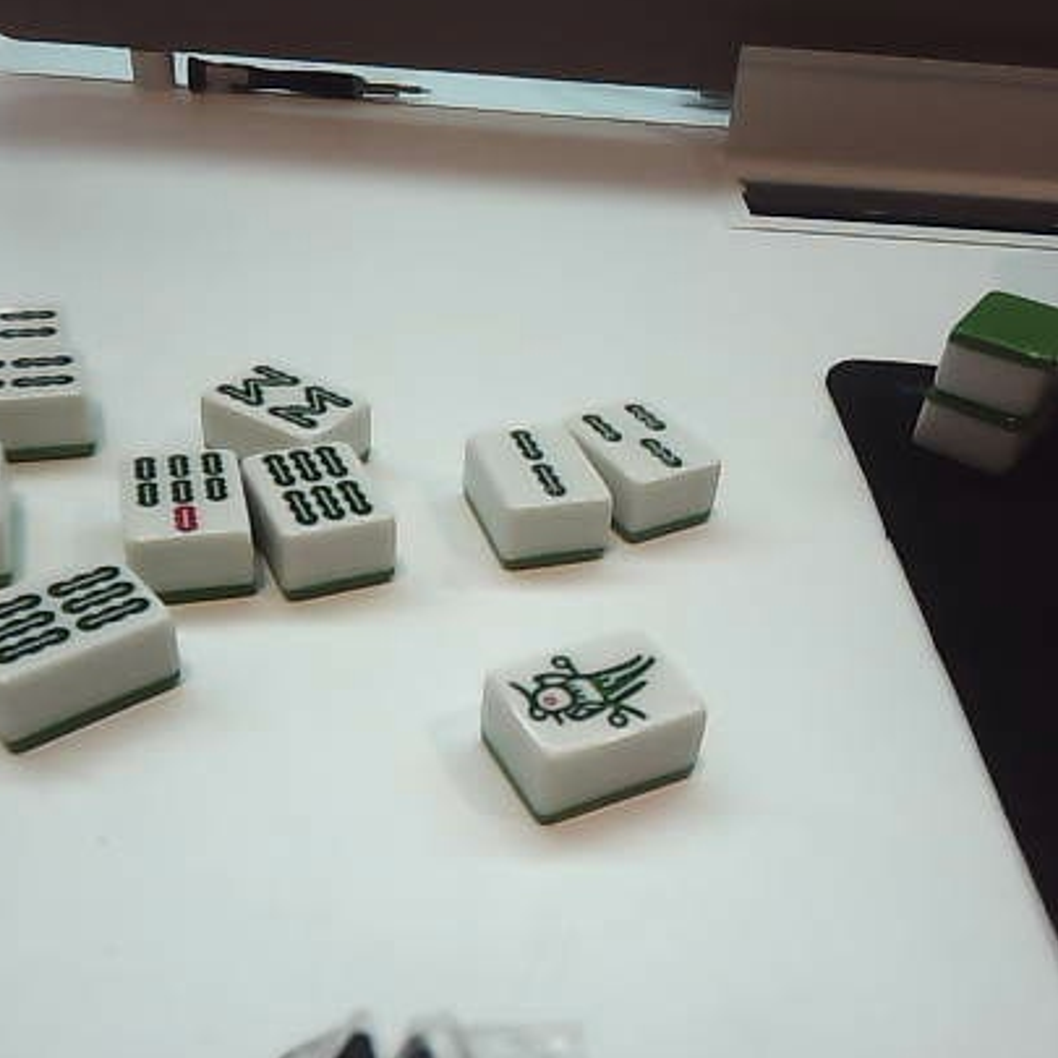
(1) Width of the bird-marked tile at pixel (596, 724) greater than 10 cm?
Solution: no
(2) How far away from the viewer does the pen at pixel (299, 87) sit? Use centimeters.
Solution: 68.9
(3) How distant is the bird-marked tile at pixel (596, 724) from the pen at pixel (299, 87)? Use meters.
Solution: 0.555
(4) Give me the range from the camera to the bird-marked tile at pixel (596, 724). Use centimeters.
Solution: 26.3
